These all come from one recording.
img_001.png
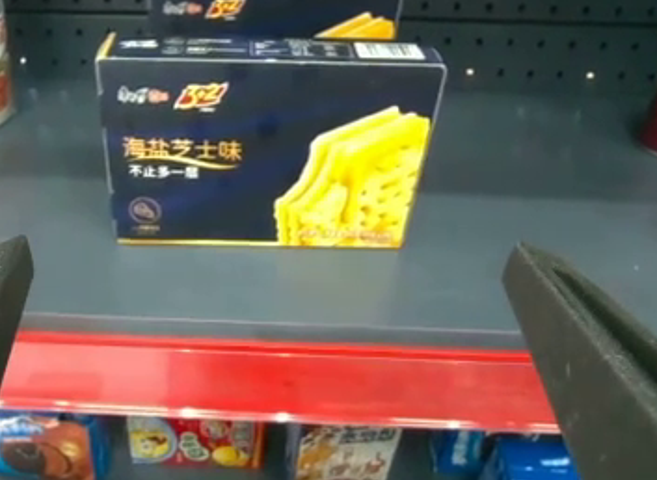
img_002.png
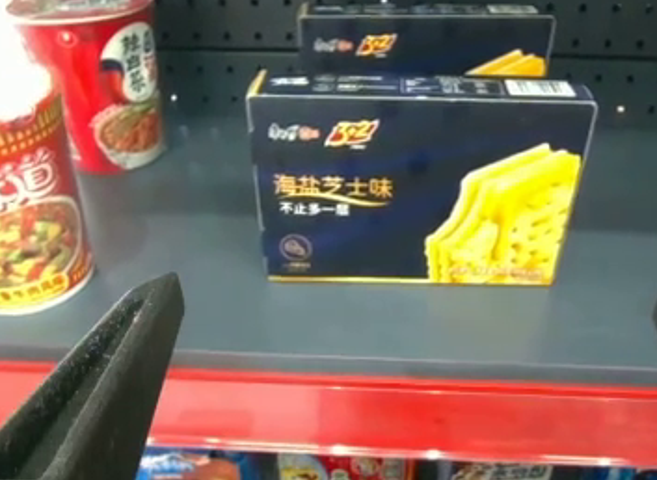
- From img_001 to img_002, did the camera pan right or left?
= left
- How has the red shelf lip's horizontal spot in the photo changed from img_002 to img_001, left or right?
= left
